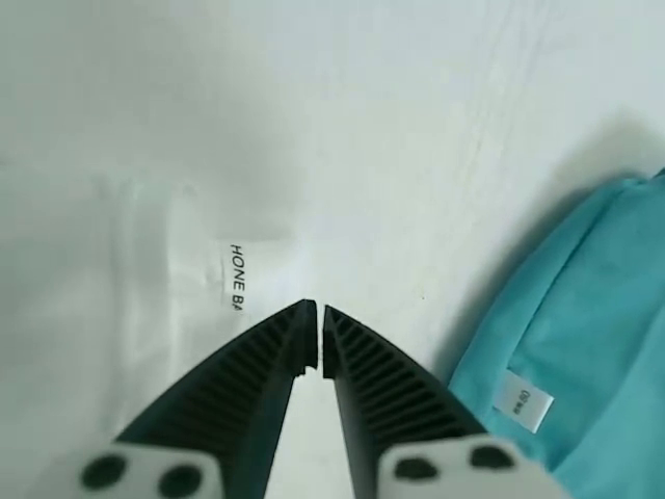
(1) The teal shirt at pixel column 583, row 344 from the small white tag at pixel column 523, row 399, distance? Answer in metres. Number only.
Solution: 0.025
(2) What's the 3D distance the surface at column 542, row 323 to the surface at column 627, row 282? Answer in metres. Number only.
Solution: 0.027
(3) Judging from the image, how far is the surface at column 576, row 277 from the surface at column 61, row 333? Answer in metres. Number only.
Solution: 0.171
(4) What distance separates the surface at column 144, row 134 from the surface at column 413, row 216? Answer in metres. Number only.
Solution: 0.089
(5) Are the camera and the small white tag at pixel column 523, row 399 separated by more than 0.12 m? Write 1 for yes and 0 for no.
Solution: 1
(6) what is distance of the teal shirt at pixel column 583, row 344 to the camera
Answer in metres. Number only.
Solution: 0.146
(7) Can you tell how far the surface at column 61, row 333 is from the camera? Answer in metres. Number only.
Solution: 0.164
